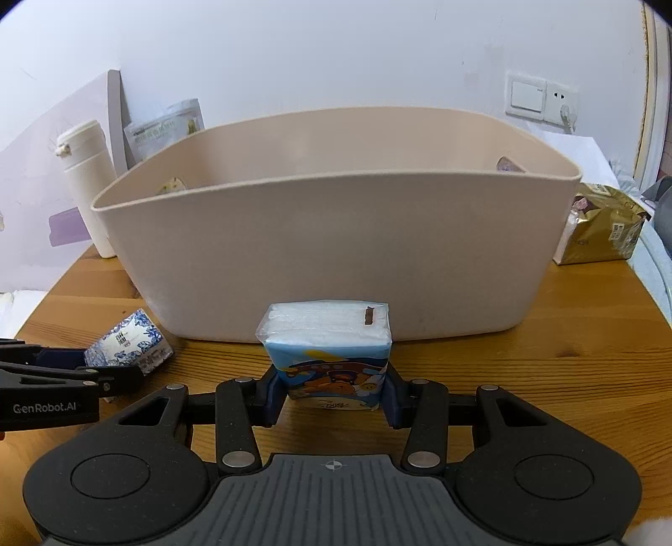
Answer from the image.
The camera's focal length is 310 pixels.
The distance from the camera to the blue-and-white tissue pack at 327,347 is 9.9 centimetres.
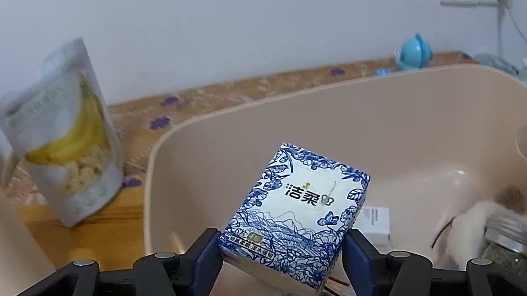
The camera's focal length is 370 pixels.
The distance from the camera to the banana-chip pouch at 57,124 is 29.8 centimetres.
